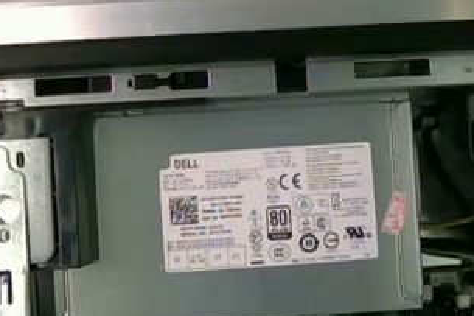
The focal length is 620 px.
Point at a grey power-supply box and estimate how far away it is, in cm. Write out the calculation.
Position in the image: (243, 207)
Opposite edges: (96, 218), (414, 199)
Apparent span = √((414 - 96)² + (218 - 199)²) = 319 px
Real span ≈ 11.6 cm
Depth = focal length · real span / apparent span = 620 · 11.6 / 319 = 22.5 cm
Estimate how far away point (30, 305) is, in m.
0.209
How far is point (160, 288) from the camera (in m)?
0.222
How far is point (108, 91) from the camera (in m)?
0.215
